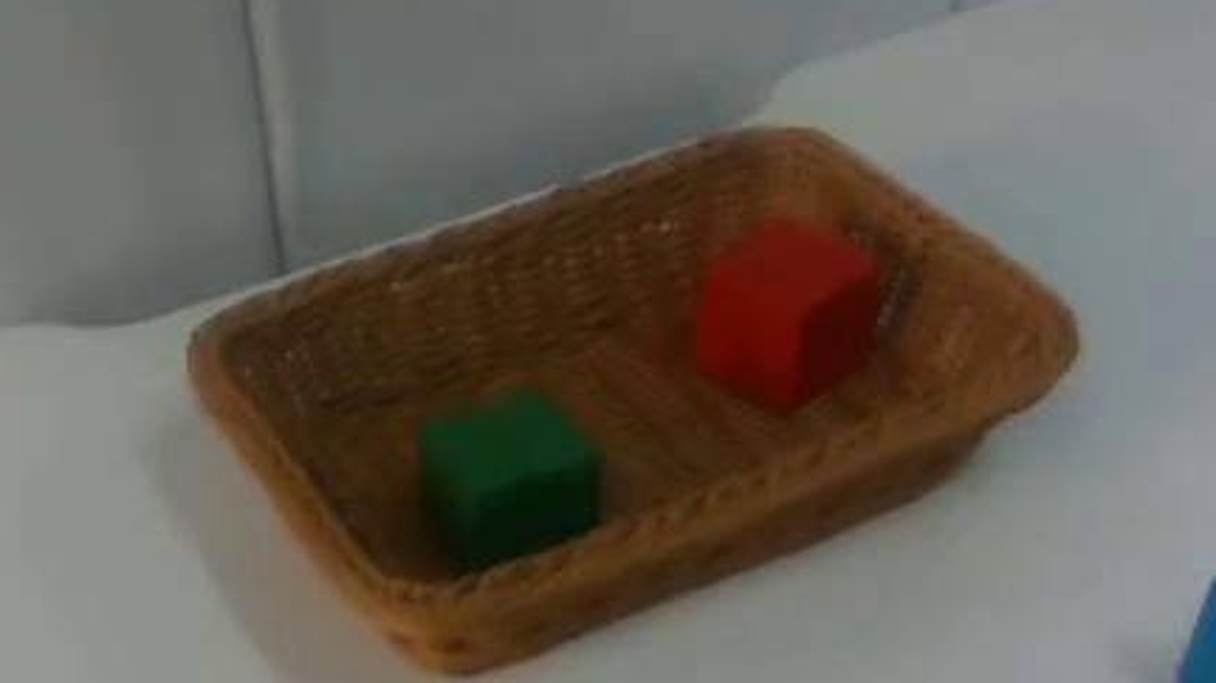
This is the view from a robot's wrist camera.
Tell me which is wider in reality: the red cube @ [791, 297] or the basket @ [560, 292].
the basket

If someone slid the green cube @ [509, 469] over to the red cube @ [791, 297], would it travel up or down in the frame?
up

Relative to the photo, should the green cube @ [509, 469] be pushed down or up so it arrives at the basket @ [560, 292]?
up

